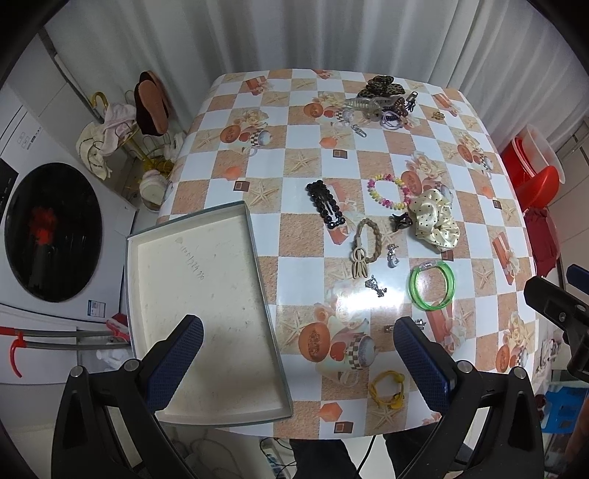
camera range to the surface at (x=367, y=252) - 31 cm
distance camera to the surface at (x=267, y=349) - 28 cm
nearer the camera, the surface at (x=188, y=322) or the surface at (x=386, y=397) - the surface at (x=188, y=322)
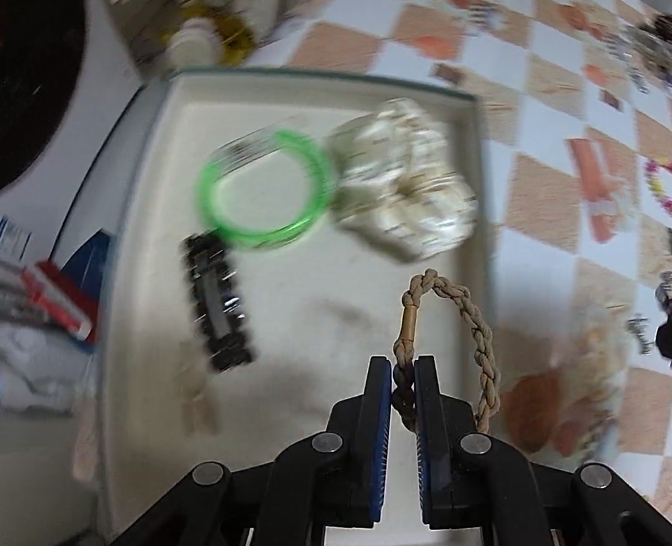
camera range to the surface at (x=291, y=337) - 21 cm
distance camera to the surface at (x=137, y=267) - 22 cm
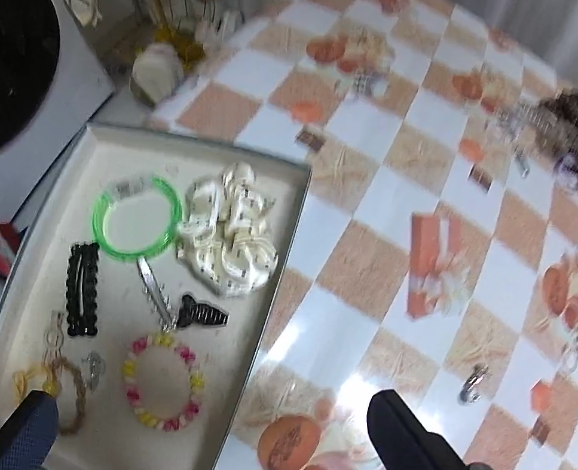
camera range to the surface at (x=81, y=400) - 23 cm
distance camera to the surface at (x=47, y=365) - 24 cm
